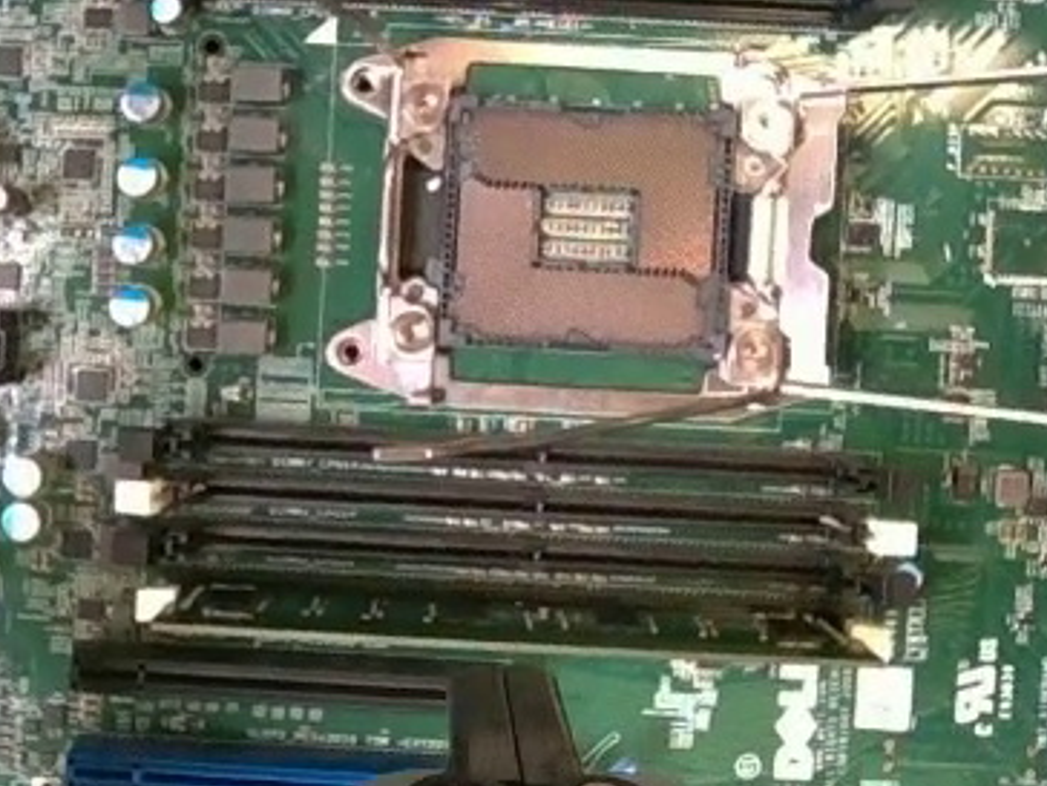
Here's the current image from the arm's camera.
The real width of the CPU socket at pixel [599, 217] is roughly 8.6 centimetres.
